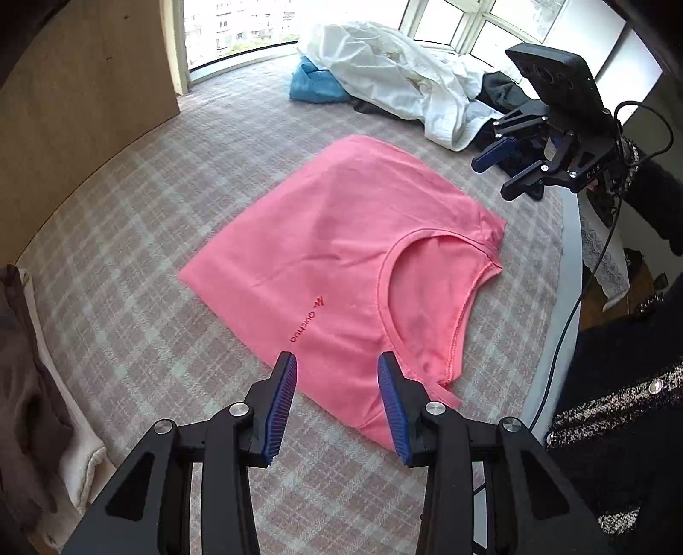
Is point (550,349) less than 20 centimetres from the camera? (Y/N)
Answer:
N
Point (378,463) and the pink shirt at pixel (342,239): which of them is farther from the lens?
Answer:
The pink shirt at pixel (342,239) is the farther one.
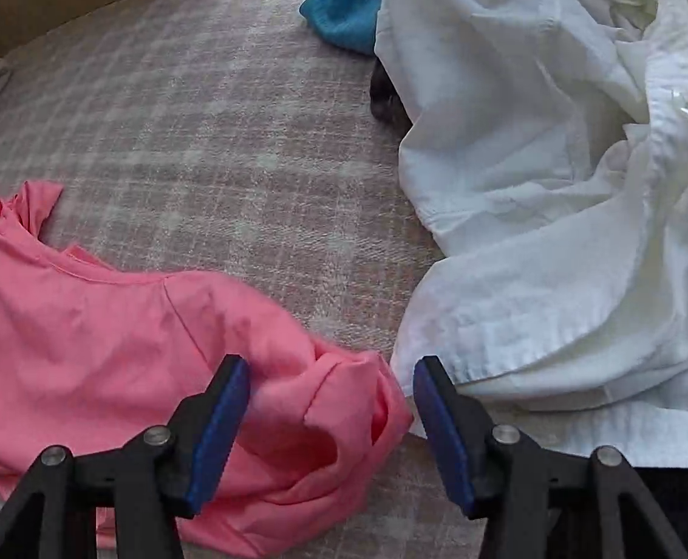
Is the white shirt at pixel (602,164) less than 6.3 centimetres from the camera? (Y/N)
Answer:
N
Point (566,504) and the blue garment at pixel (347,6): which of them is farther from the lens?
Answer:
The blue garment at pixel (347,6) is the farther one.
